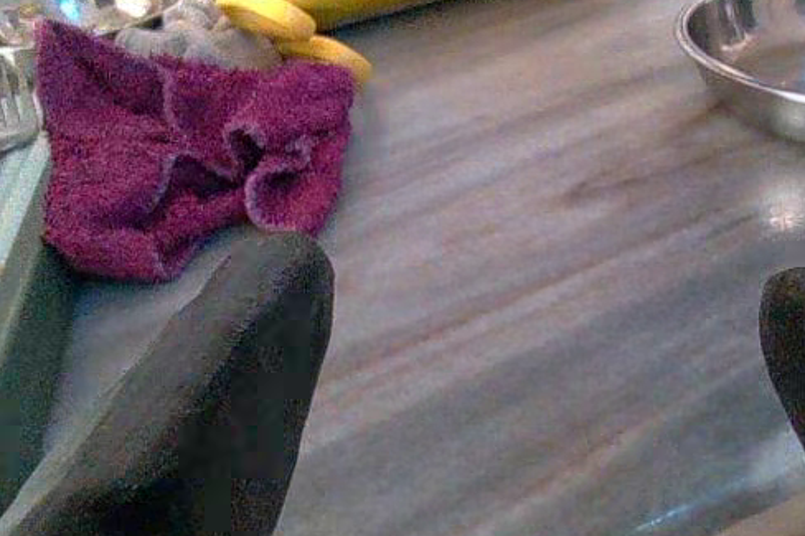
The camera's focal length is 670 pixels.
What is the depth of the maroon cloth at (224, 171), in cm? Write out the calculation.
Physical size: about 10.0 cm
Endpoints: (50, 144), (339, 190)
Size in the image = sqrt((339 - 50)^2 + (190 - 144)^2) = 293 px
Depth = focal length * physical size / size in the image = 670 * 10.0 / 293 = 22.9 cm
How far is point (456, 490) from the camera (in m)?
0.144
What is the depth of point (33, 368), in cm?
16.9
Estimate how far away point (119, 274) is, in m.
0.205
